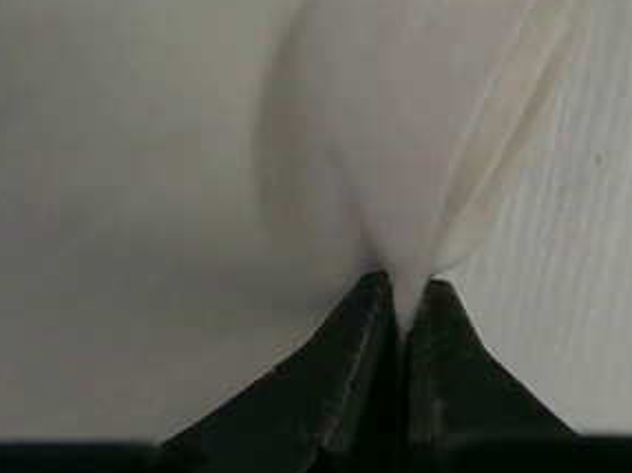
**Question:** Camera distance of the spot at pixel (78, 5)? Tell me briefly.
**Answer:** Approximately 13.2 centimeters.

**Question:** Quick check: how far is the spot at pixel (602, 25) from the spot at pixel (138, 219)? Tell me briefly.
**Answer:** Roughly 9.6 centimeters in a straight line.

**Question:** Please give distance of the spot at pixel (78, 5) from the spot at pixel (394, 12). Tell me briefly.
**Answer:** Close to 5.1 centimeters.

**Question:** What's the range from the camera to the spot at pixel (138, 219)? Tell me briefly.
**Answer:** Its depth is about 14.4 centimeters.

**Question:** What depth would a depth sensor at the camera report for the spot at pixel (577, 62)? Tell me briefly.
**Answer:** 16.6 centimeters, roughly.

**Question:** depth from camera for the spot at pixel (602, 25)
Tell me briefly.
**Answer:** Its depth is about 16.5 centimeters.

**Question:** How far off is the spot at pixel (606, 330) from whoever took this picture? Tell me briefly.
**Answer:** Maybe 18.9 centimeters.

